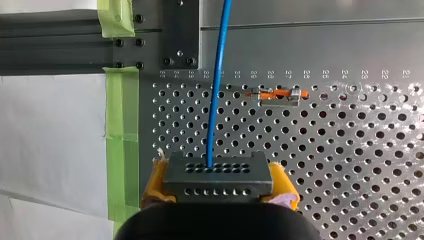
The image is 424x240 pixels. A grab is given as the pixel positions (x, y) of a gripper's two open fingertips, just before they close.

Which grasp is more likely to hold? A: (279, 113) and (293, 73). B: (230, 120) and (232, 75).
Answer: A

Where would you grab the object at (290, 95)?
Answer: [[282, 108], [286, 79]]

